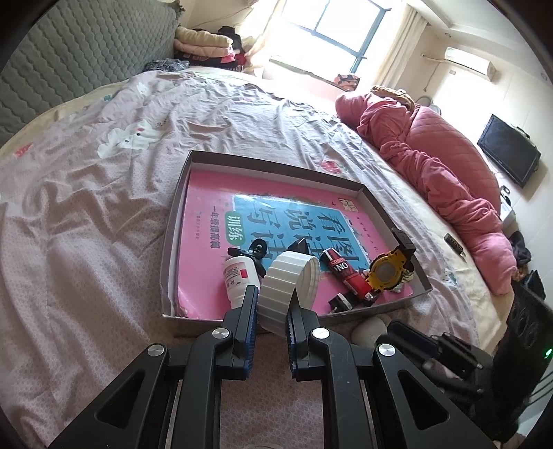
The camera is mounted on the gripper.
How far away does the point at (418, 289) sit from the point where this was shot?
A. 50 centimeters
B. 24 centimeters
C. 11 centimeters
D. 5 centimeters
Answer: B
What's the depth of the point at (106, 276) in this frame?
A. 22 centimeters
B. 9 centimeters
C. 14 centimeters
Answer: C
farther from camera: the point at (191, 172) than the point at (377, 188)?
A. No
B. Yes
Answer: A
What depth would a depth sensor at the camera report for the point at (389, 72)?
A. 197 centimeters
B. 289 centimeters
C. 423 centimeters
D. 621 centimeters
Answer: A
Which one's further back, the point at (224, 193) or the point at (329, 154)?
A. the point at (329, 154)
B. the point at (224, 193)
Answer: A
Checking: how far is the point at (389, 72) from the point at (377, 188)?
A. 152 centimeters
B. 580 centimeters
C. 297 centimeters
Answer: C
